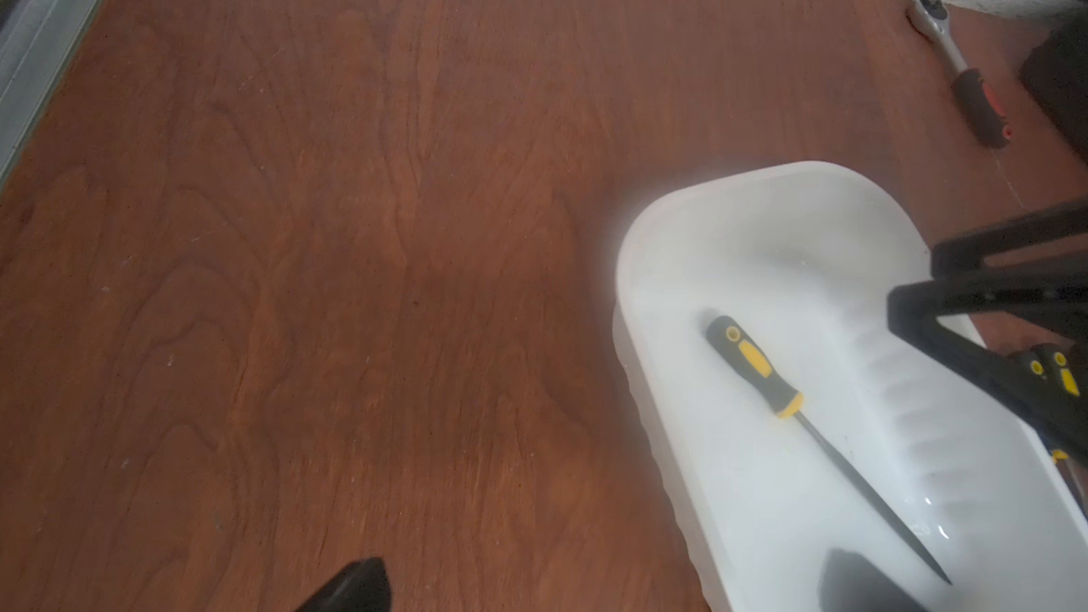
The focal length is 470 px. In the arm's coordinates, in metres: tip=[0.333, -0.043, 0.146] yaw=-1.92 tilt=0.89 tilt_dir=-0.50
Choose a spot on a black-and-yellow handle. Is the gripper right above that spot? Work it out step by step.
Black-and-yellow handle: at (728, 339)
Spot straight below the gripper: (557, 536)
Offset right in the picture ≈ 0.092 m
Offset up in the picture ≈ 0.095 m
Picture right, in the arm's axes = (cos(yaw), sin(yaw)) = (cos(-1.92), sin(-1.92)) = (-0.342, -0.940)
Picture up, in the arm's axes = (-sin(yaw), cos(yaw)) = (0.940, -0.342)
Move = offset right × picture right + offset up × picture up = 0.092 × (-0.342, -0.940) + 0.095 × (0.940, -0.342) = (0.058, -0.119) m
Target = tip + move = (0.333, -0.043) + (0.058, -0.119) = (0.391, -0.162) m
Length of the move = √(0.058² + (-0.119)²) = 0.132 m
Lined up (within 0.02 m)? 0.132 ≥ 0.02, so no
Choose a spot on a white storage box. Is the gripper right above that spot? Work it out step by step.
White storage box: at (784, 249)
Spot straight below the gripper: (557, 536)
Offset right in the picture ≈ 0.136 m
Offset up in the picture ≈ 0.154 m
Picture right, in the arm's axes = (cos(yaw), sin(yaw)) = (cos(-1.92), sin(-1.92)) = (-0.342, -0.940)
Picture up, in the arm's axes = (-sin(yaw), cos(yaw)) = (0.940, -0.342)
Move = offset right × picture right + offset up × picture up = 0.136 × (-0.342, -0.940) + 0.154 × (0.940, -0.342) = (0.098, -0.181) m
Target = tip + move = (0.333, -0.043) + (0.098, -0.181) = (0.431, -0.224) m
Length of the move = √(0.098² + (-0.181)²) = 0.206 m
Lined up (within 0.02 m)? 0.206 ≥ 0.02, so no
